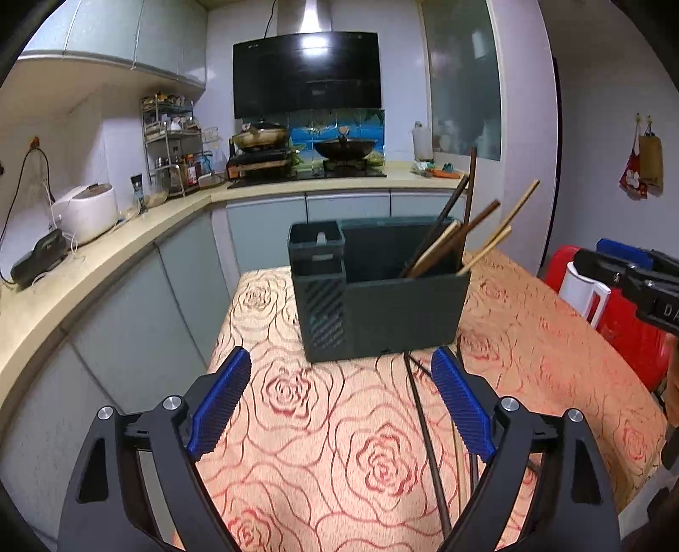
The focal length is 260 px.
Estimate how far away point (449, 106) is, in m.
1.080
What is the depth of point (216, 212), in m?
1.061
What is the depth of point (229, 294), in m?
1.274
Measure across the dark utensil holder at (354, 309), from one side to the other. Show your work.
True size ≈ 16.9 cm
Edges: (374, 218), (388, 353)
Apparent size = √((388 - 374)² + (353 - 218)²) = 136 px
